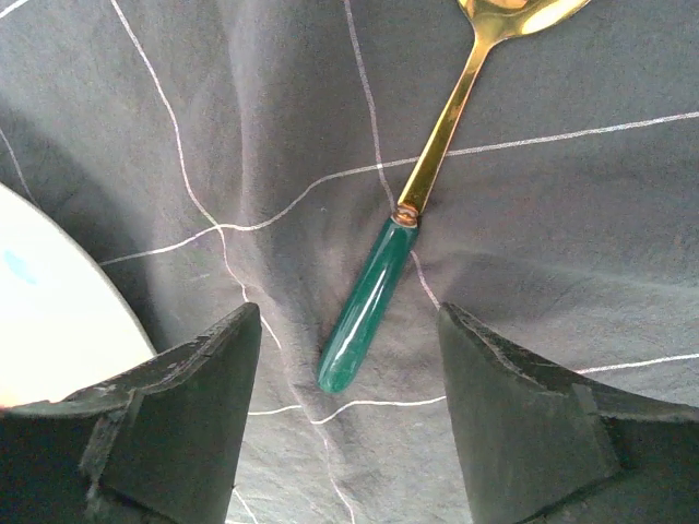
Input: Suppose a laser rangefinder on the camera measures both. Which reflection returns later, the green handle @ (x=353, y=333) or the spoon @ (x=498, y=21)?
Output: the green handle
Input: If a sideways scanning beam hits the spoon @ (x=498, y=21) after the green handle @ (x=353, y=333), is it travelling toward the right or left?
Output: right
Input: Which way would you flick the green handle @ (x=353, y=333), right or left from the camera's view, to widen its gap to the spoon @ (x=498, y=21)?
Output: left
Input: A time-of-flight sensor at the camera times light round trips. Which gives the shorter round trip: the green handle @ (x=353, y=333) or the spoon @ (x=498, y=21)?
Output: the spoon
